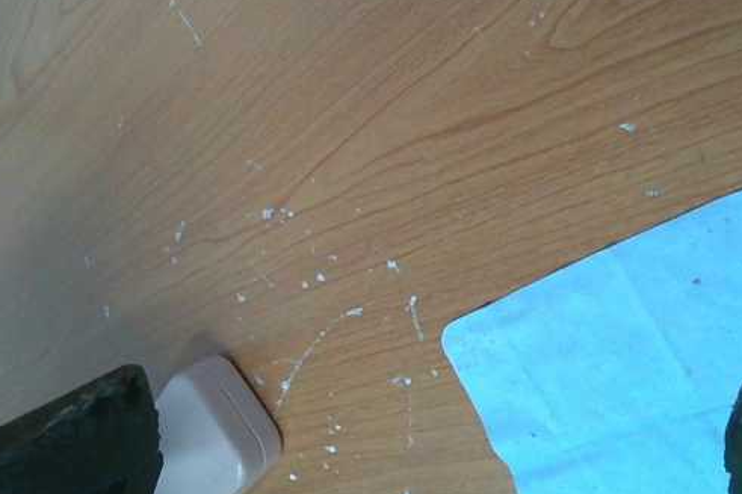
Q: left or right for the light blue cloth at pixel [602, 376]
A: right
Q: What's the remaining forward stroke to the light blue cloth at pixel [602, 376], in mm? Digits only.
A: 88
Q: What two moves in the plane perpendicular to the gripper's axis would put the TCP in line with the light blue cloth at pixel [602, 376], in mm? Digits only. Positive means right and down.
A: 57, 83
